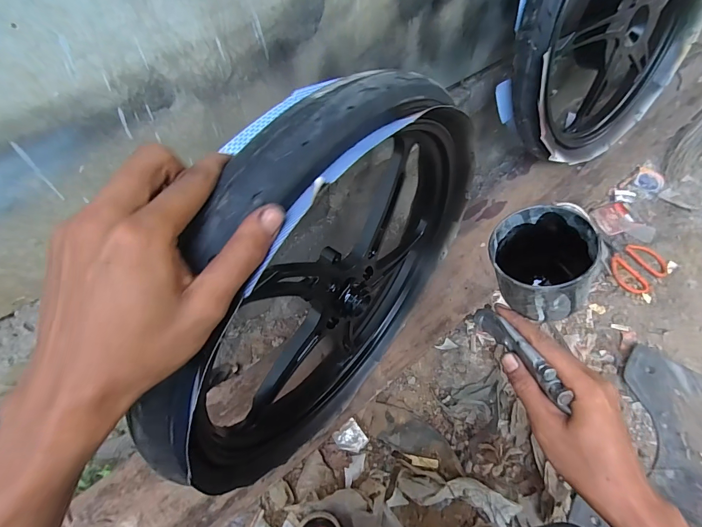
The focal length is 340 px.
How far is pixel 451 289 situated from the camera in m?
0.714

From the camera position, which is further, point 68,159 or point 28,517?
point 68,159

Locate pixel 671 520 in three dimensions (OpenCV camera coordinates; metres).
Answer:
(0.243, 0.195, 0.258)

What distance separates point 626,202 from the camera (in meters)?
0.851

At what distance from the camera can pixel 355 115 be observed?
23.2cm

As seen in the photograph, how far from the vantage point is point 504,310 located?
0.327 metres

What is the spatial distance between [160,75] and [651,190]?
108.7 cm

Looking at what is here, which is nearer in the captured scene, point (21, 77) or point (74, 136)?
point (21, 77)

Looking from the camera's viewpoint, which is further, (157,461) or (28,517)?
(157,461)

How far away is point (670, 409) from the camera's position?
2.058 ft

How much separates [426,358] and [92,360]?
618 mm

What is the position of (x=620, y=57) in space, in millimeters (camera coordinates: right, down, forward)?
(531, -407, 672)

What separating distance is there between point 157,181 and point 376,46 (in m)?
0.442

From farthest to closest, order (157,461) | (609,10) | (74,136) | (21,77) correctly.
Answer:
(609,10)
(74,136)
(21,77)
(157,461)

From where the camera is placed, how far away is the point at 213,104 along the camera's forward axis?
42.6 centimetres

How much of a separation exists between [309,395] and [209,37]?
494mm

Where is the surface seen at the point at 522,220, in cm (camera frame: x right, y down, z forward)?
(15.5, -3.9, 30.9)

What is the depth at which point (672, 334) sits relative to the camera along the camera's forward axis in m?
0.688

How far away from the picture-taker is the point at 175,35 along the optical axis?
35.5 cm

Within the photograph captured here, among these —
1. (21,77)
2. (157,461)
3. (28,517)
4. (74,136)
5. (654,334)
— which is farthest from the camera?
(654,334)

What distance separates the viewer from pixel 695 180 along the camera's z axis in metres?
0.872

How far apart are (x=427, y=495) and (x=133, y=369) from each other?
582mm

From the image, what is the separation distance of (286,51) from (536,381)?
466 mm
